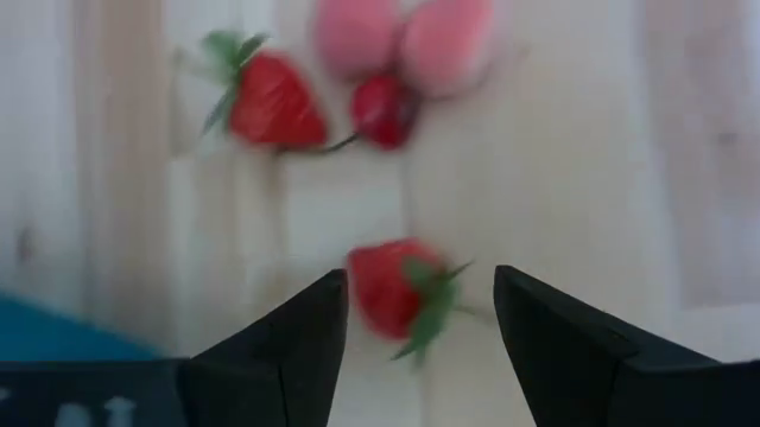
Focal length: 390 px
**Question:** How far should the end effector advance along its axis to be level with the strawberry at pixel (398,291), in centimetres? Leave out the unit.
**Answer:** 1.5

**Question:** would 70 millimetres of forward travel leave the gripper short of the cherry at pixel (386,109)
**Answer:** no

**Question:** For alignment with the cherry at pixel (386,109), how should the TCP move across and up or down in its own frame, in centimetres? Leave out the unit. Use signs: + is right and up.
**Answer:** -0.9, 4.5

